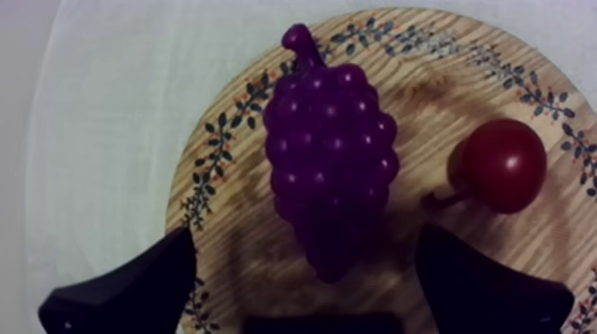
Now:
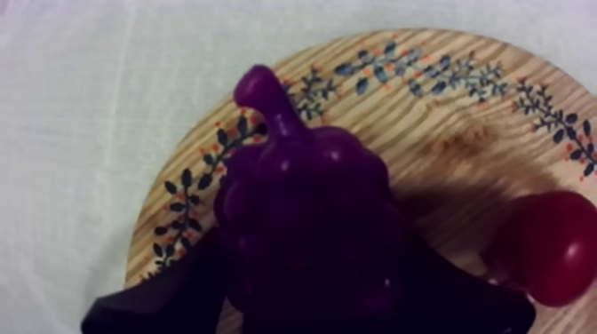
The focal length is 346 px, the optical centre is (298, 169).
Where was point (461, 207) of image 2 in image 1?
[429, 138]
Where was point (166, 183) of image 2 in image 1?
[206, 124]
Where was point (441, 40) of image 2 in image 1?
[409, 15]
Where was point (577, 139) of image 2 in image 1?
[525, 86]
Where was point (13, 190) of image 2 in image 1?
[69, 147]
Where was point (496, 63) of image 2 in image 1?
[452, 30]
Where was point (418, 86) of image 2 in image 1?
[392, 48]
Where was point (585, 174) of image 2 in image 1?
[535, 114]
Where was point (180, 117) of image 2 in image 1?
[218, 78]
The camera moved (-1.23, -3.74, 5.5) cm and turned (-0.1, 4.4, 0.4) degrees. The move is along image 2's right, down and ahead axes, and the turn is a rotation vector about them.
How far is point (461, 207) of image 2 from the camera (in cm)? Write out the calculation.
Match in image 1: (429, 138)
Lens distortion: too large to triangulate
Depth ≈ 14.8 cm
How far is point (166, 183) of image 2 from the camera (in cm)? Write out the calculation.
Match in image 1: (206, 124)
Lens distortion: too large to triangulate
Depth ≈ 16.5 cm
